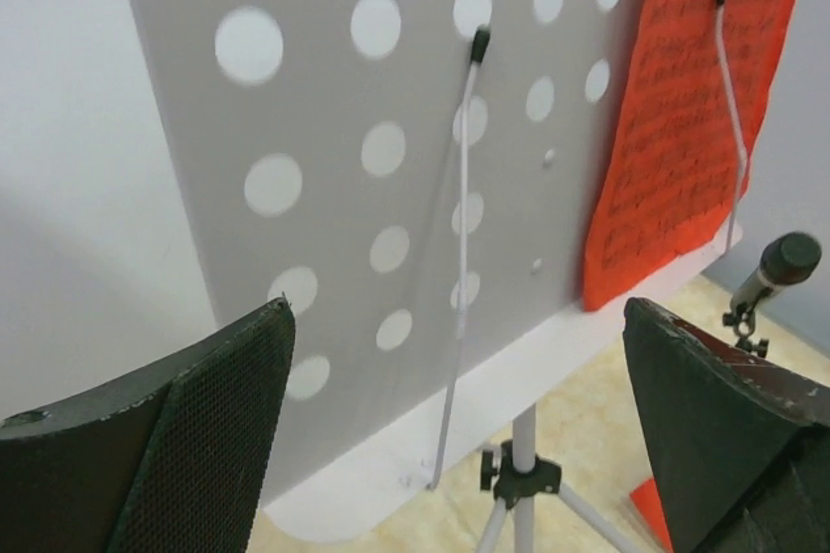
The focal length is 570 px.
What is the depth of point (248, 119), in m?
0.164
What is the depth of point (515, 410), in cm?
29.4
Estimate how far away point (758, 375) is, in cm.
9.2
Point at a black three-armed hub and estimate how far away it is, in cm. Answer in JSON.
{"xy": [517, 486], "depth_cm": 47.6}
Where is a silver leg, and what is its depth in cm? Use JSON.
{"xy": [567, 494], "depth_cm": 49.7}
